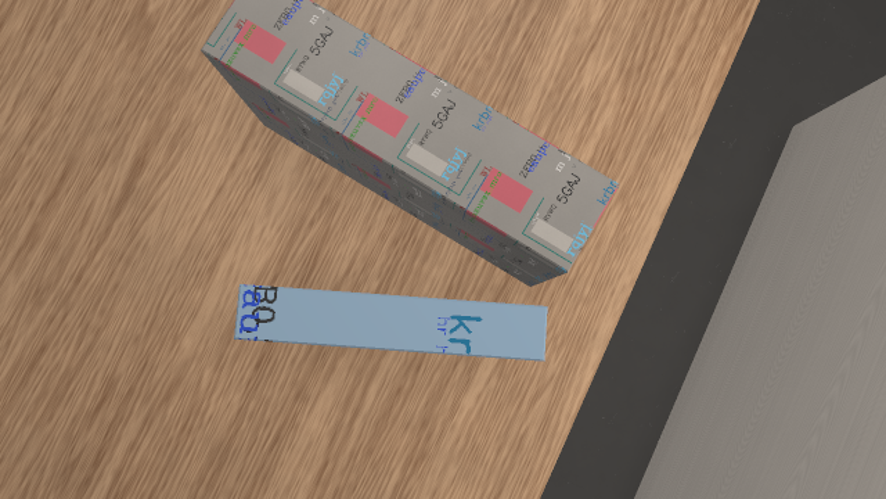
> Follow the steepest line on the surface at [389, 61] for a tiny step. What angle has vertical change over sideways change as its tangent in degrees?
0
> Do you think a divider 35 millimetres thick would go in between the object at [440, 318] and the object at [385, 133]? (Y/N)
N
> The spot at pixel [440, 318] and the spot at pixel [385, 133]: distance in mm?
106
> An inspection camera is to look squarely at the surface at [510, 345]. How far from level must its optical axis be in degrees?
90
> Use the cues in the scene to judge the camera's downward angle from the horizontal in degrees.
84
